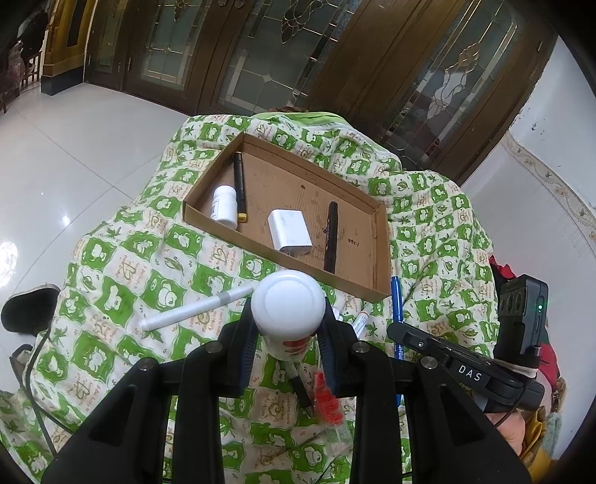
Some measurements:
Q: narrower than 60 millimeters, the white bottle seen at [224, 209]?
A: yes
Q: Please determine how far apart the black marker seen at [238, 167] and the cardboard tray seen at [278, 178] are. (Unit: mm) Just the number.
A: 74
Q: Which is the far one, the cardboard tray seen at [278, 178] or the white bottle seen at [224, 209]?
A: cardboard tray
